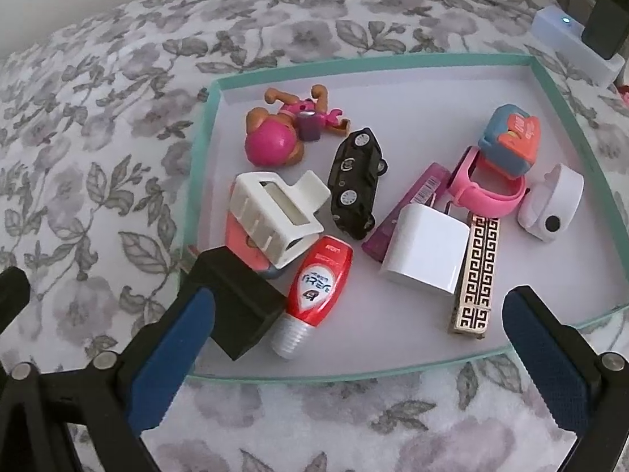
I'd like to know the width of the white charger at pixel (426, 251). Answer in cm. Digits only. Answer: 4.4
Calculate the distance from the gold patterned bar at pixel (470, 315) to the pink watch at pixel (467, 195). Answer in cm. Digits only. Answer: 7.2
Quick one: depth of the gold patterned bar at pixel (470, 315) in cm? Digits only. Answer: 18.4
